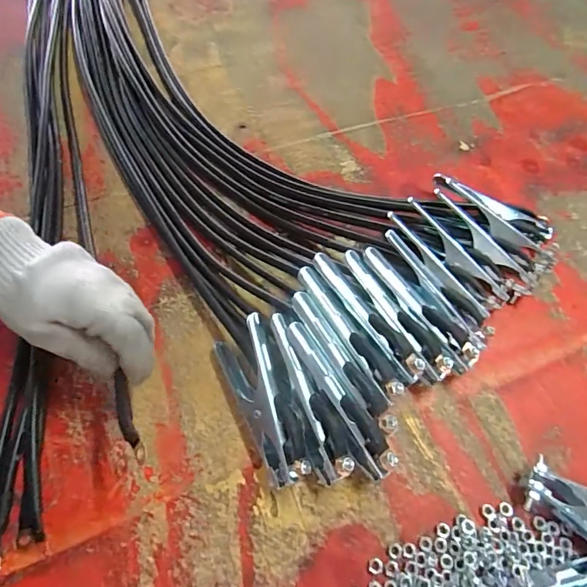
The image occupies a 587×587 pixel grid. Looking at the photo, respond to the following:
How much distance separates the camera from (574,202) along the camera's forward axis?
51.3 cm

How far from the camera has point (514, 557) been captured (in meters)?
0.333

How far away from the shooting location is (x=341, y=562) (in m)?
0.334

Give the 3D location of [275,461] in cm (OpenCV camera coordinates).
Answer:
(-1.4, 13.8, 36.1)

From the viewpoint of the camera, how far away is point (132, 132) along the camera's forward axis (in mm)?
539

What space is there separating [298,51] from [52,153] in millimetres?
362

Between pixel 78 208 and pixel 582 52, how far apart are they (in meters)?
0.762

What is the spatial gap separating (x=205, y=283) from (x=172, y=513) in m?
0.206

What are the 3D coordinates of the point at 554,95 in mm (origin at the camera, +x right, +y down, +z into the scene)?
(367, -279, 604)

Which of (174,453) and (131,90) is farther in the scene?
(131,90)

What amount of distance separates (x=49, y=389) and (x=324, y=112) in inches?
17.74

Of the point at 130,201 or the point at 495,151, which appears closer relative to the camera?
the point at 130,201

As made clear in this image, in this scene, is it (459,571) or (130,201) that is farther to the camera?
(130,201)

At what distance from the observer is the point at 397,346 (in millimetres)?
375

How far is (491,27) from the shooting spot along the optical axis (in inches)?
26.99

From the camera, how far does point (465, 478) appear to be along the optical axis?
14.33 inches

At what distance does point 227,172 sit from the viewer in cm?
51.3

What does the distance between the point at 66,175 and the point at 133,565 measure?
0.414 metres

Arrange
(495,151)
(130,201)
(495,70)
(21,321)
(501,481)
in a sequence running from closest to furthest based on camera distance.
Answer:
(21,321) → (501,481) → (130,201) → (495,151) → (495,70)

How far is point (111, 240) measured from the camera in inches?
18.35

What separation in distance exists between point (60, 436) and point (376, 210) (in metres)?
0.371

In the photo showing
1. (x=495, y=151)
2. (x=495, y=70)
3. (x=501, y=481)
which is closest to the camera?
(x=501, y=481)

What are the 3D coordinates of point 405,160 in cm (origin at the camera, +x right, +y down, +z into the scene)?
(13.9, -16.6, 53.8)
